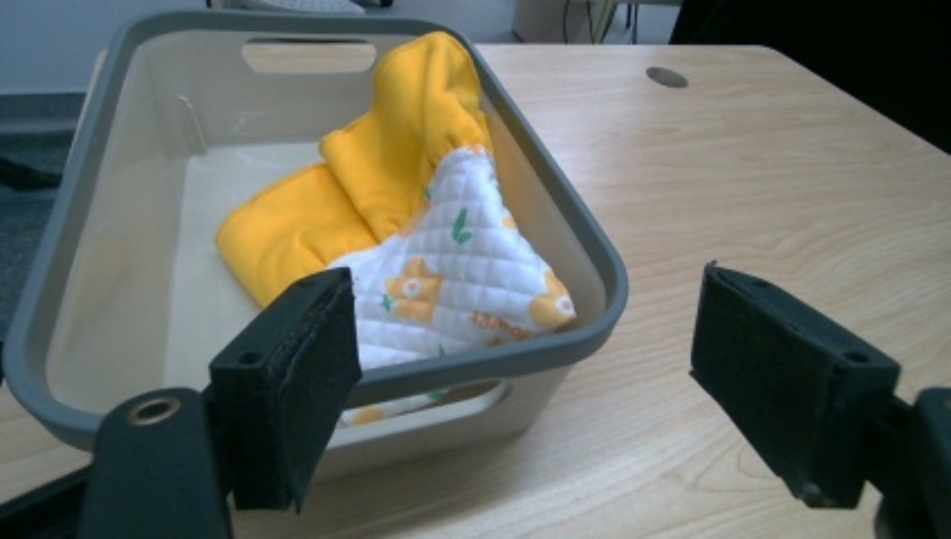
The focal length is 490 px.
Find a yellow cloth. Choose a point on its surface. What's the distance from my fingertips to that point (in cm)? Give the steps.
Where the fingertips would meet: pixel (517, 302), depth ≈ 11.4 cm
Yellow cloth: pixel (342, 205), depth ≈ 26.4 cm
Ahead = object depth − fingertip depth = 26.4 − 11.4 = 15.0 cm
Right of the fingertips ≈ -8.2 cm
Down from the fingertips ≈ -4.2 cm
Total distance = √(ahead² + right² + down²) = √(15.0² + (-8.2)² + (-4.2)²) = 17.6 cm
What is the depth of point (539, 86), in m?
0.486
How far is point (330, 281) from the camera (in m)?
0.090
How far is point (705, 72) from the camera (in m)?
0.582
